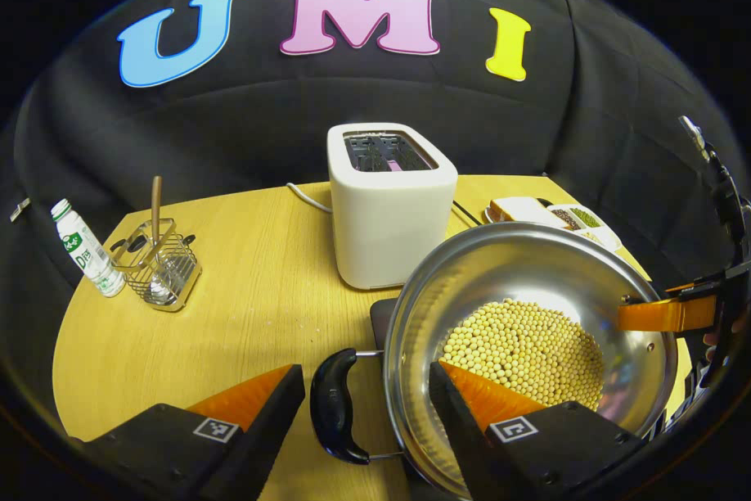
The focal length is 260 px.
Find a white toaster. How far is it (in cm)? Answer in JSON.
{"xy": [393, 176], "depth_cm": 22.3}
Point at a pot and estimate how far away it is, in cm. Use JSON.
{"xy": [528, 262], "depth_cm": 21.9}
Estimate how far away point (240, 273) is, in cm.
34.3
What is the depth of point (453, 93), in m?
0.526
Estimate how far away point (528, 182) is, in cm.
54.7
